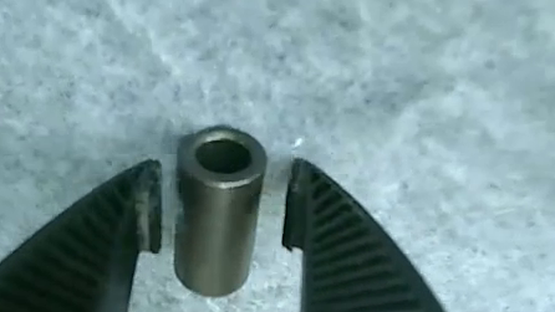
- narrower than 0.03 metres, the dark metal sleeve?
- Yes.
